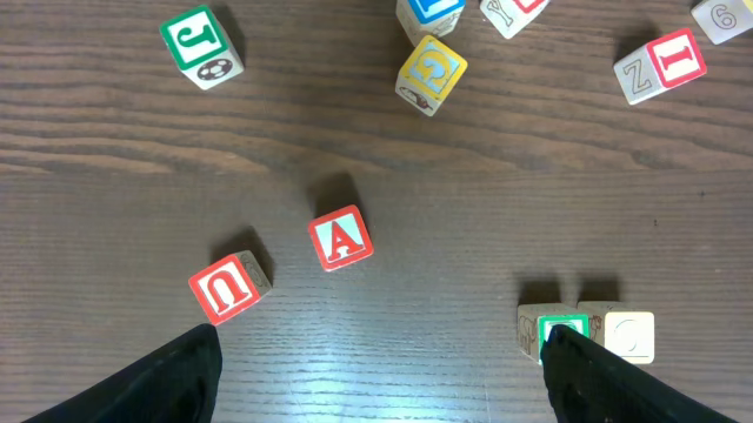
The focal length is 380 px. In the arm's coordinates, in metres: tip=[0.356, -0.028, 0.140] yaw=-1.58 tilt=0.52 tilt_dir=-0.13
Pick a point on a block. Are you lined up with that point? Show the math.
Block: pixel (194, 35)
Spot straight below the gripper: (362, 278)
Gap right in the image ≈ -0.095 m
Gap up in the image ≈ 0.139 m
Image right, in the arm's axes = (cos(yaw), sin(yaw)) = (cos(-1.58), sin(-1.58)) = (-0.009, -1.000)
Image up, in the arm's axes = (-sin(yaw), cos(yaw)) = (1.000, -0.009)
Move = gap right × image right + gap up × image up = -0.095 × (-0.009, -1.000) + 0.139 × (1.000, -0.009) = (0.140, 0.094) m
Target = tip + move = (0.356, -0.028) + (0.140, 0.094) = (0.496, 0.066) m
Distance to move = √(0.140² + 0.094²) = 0.169 m
Lined up (within 0.02 m)? 0.169 ≥ 0.02, so no
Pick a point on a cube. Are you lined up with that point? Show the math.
Cube: pixel (665, 64)
Spot straight below the gripper: (362, 278)
Gap right in the image ≈ 0.178 m
Gap up in the image ≈ 0.130 m
Image right, in the arm's axes = (cos(yaw), sin(yaw)) = (cos(-1.58), sin(-1.58)) = (-0.009, -1.000)
Image up, in the arm's axes = (-sin(yaw), cos(yaw)) = (1.000, -0.009)
Move = gap right × image right + gap up × image up = 0.178 × (-0.009, -1.000) + 0.130 × (1.000, -0.009) = (0.128, -0.179) m
Target = tip + move = (0.356, -0.028) + (0.128, -0.179) = (0.484, -0.207) m
Distance to move = √(0.128² + (-0.179)²) = 0.220 m
Lined up (within 0.02 m)? 0.220 ≥ 0.02, so no
